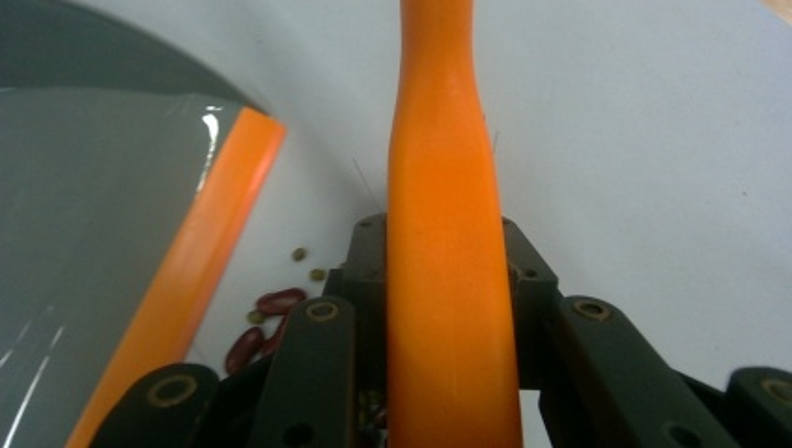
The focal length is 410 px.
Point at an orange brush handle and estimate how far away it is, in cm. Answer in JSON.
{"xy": [452, 364], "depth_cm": 6.8}
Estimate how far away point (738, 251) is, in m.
0.159
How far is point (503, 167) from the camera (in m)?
0.159
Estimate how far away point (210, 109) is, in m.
0.152
